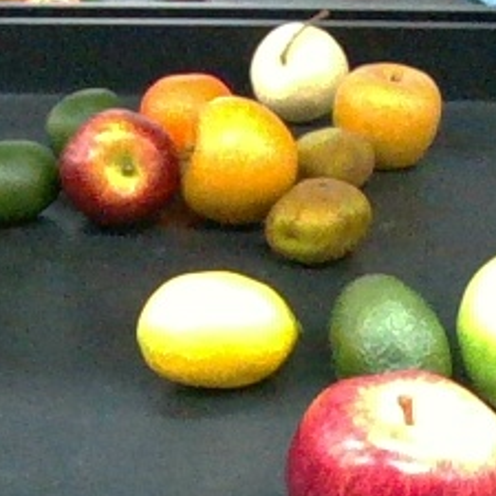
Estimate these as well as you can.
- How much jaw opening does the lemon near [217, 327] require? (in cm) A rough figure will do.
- 8 centimetres
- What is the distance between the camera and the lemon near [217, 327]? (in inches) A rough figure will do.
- 17 inches
